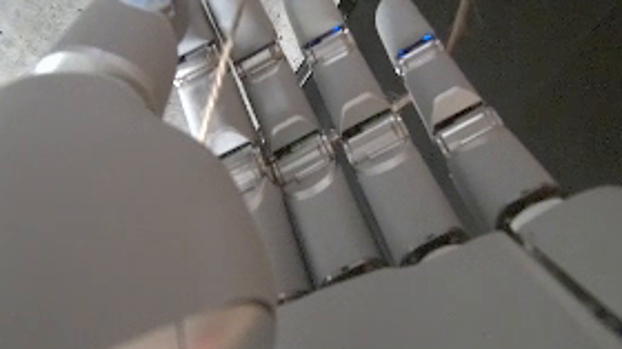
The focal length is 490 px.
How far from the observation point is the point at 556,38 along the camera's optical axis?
525 millimetres

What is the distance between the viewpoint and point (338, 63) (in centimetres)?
13.4

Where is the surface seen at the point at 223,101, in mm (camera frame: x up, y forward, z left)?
(17, 125, 23)

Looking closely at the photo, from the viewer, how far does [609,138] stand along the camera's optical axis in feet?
1.49

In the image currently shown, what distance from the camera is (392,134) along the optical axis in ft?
0.39

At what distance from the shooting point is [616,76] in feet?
1.53

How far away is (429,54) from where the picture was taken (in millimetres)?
133

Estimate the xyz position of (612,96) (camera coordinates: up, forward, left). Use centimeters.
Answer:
(6.7, 46.4, -27.6)

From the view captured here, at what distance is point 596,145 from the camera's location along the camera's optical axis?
461 mm

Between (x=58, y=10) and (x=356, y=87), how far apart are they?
74.6 centimetres

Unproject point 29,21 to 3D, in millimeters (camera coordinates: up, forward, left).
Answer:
(212, 720, 423)

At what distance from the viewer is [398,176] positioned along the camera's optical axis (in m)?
0.11

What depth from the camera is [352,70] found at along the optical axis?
0.432ft
